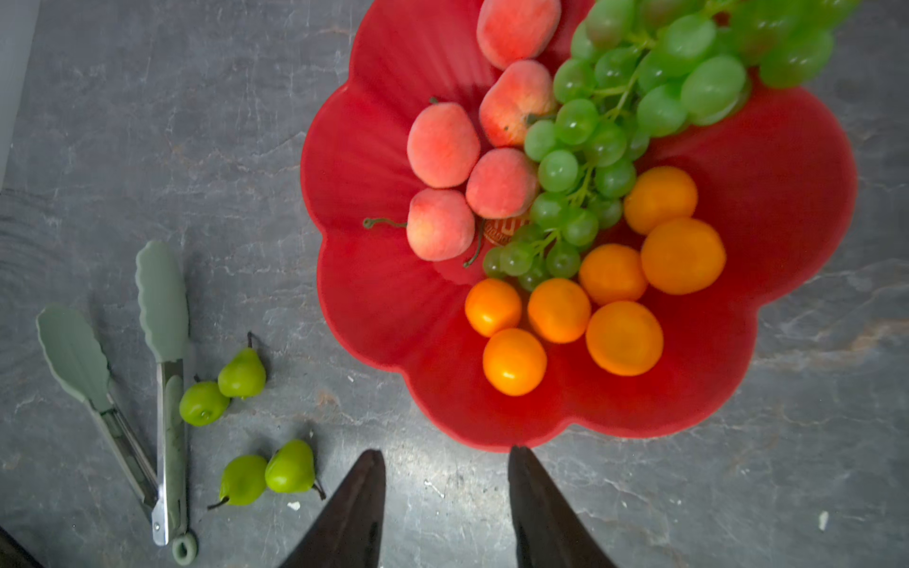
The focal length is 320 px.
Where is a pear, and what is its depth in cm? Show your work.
Location: (241, 377)
Edges: (232, 360), (264, 382)
Size in pixels = sqrt((264 - 232)^2 + (382 - 360)^2) = 39 px
Physical size: about 2.8 cm
Distance from the camera = focal length * physical size / size in pixels = 320 * 2.8 / 39 = 23.0 cm
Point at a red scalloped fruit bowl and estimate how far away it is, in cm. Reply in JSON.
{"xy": [771, 166], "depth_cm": 14.0}
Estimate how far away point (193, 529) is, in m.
0.273
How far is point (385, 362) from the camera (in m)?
0.173
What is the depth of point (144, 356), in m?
0.296
